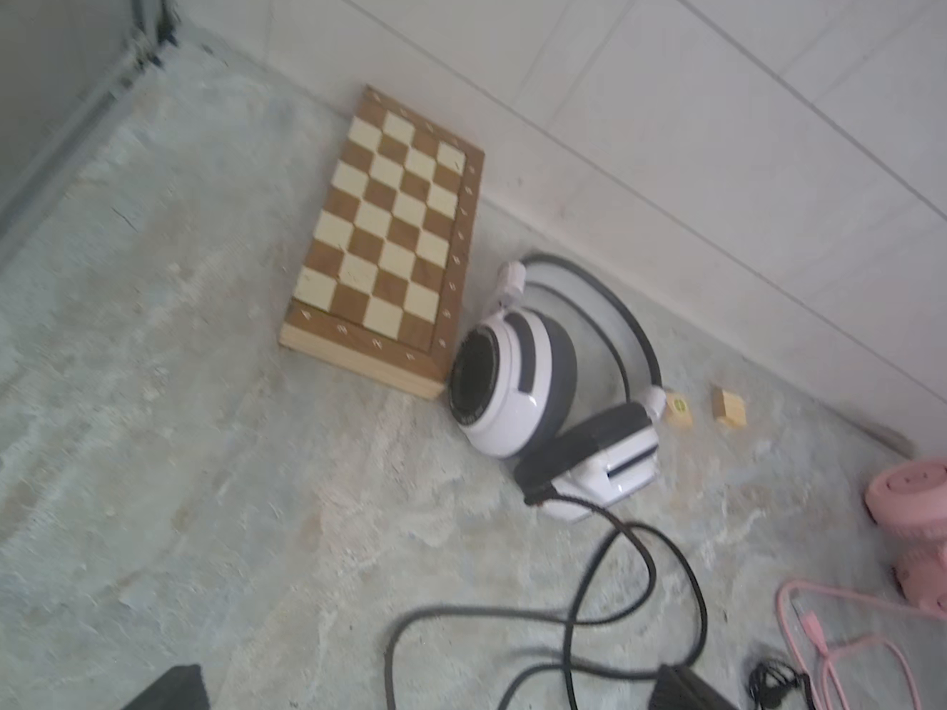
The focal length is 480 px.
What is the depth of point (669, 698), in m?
0.087
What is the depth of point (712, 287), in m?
0.526
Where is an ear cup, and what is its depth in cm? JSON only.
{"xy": [559, 341], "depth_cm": 31.2}
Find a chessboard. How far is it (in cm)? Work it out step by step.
Pixel: (373, 314)
Edges: (319, 215), (467, 266)
Apparent size = sqrt((467 - 319)^2 + (266 - 215)^2) = 157 px
Real size: about 12.1 cm
Depth = focal length * real size / apparent size = 480 * 12.1 / 157 = 37.0 cm
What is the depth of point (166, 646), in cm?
25.8
